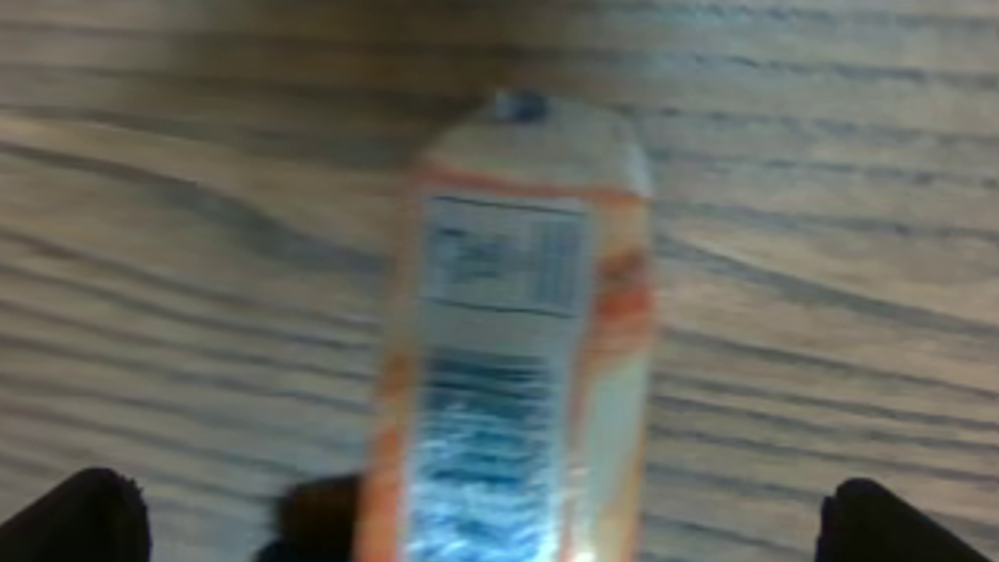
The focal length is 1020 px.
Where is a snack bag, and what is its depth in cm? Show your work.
Position in the image: (501, 516)
Edges: (380, 400), (641, 422)
Span in the image = √((641 − 380)² + (422 − 400)²) = 262 px
Real span ≈ 2.7 cm
Distance = focal length × real span / span in the image = 1020 × 2.7 / 262 = 10.5 cm
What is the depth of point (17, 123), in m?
0.15
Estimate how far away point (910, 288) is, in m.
0.15
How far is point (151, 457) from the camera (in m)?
0.16
